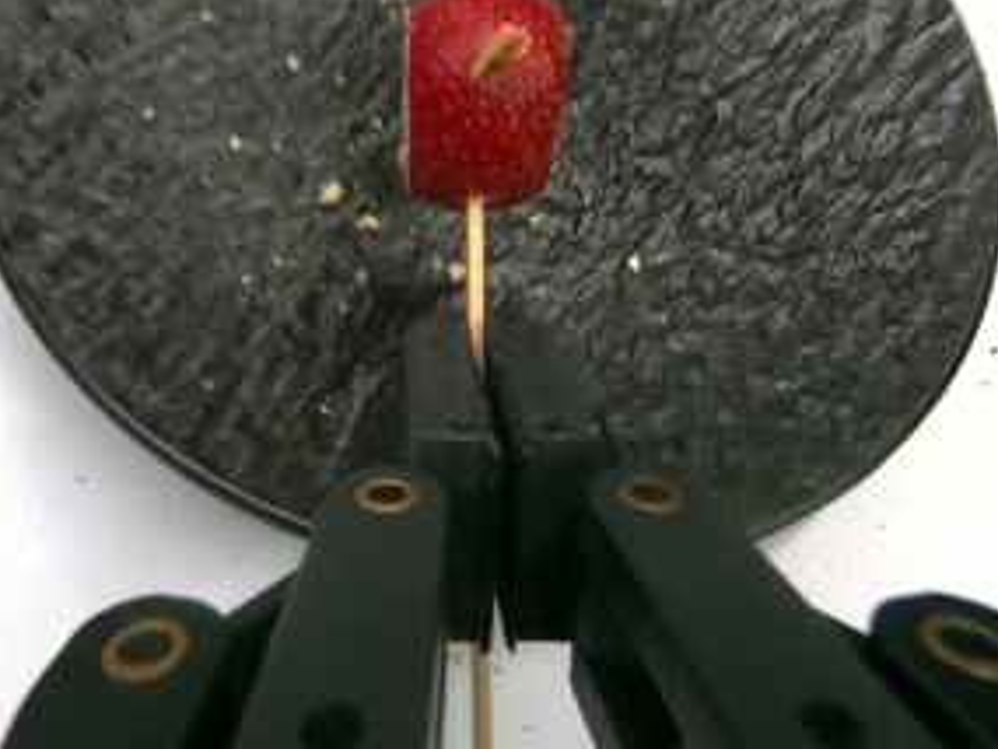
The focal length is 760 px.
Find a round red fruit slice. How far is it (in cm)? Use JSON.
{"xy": [484, 26], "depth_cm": 9.2}
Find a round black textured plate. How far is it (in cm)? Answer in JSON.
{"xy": [747, 253], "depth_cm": 15.3}
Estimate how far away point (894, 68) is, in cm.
16.6
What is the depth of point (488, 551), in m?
0.082
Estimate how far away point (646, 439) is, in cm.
13.2
